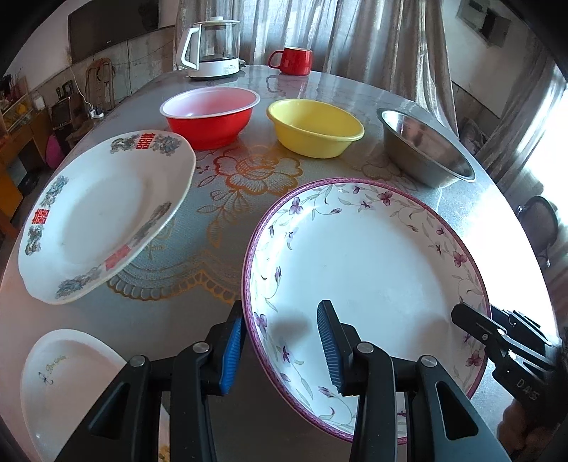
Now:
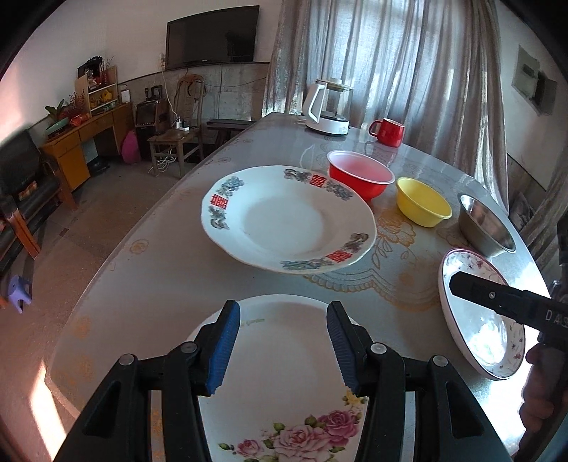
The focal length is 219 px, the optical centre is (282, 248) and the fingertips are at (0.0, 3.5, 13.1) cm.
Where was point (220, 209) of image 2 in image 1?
[39, 225]
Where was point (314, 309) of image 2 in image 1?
[81, 344]
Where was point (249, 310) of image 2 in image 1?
[46, 352]
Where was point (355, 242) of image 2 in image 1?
[149, 223]
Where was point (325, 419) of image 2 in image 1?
out of view
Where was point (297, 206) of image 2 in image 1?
[120, 185]
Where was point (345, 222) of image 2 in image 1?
[162, 189]
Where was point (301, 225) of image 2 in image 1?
[117, 210]
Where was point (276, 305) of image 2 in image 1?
[56, 344]
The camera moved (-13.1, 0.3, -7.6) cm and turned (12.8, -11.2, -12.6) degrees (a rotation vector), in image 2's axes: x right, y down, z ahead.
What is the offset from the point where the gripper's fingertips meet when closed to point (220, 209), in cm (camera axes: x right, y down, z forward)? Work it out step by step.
Same point in image 1: (39, 225)
Lens distortion: too large to triangulate
Depth by eye ~ 22.9 cm
Right of the camera ~ -6.7 cm
Down from the camera ~ -4.3 cm
Offset = (right, down, depth) - fingertips = (-6.7, -4.3, 22.9) - (0.0, 3.5, 13.1) = (-6.7, -7.8, 9.8) cm
Between the fingers? no
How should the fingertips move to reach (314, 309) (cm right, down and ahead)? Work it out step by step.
Same point in image 1: (81, 344)
Lens distortion: too large to triangulate
Depth by eye ~ 16.1 cm
Right of the camera ~ 2.5 cm
Down from the camera ~ 4.7 cm
Offset = (right, down, depth) - fingertips = (2.5, 4.7, 16.1) - (0.0, 3.5, 13.1) = (2.5, 1.2, 3.0) cm
Between the fingers? no
